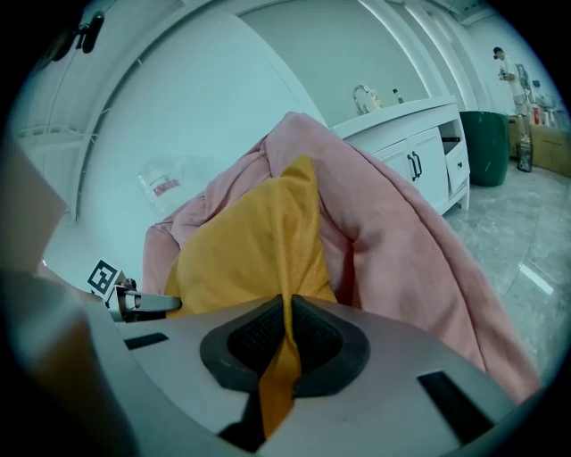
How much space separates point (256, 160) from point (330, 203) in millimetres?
246

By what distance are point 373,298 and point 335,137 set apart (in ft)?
0.722

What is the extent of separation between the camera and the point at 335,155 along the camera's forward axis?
171 millimetres

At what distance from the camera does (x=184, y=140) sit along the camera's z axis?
764 mm

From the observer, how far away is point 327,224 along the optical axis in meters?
0.171

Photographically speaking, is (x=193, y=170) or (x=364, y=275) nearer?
(x=364, y=275)

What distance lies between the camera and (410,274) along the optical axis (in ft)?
0.299

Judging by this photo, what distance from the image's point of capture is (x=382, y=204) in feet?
0.404

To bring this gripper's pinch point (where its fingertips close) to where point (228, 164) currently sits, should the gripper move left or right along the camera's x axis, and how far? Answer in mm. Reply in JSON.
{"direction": "left", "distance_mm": 418}

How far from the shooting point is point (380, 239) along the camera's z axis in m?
0.117

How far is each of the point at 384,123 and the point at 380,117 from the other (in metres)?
0.035

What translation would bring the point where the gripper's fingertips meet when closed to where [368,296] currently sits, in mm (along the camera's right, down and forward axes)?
(85, 13, 6)

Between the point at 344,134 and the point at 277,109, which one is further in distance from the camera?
the point at 277,109

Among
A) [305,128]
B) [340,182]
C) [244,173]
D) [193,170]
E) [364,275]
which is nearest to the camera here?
[364,275]

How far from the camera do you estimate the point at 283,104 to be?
719mm

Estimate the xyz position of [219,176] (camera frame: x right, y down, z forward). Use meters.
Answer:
(-0.194, -0.149, 0.341)

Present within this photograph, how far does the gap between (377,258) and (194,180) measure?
3.748 ft

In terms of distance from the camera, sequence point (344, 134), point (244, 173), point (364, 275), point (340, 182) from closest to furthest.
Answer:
point (364, 275), point (340, 182), point (244, 173), point (344, 134)

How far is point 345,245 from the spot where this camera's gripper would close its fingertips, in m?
0.103

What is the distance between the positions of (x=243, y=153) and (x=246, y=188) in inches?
28.33

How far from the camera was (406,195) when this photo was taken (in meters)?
0.109

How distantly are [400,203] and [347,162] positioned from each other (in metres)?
0.085

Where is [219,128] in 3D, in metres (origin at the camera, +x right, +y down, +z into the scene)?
(-0.488, -0.707, 0.760)

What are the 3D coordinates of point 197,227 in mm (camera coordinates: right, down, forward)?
(-254, -6, 336)

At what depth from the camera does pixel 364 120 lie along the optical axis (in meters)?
0.363

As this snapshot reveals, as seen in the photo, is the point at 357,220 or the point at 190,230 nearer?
the point at 357,220
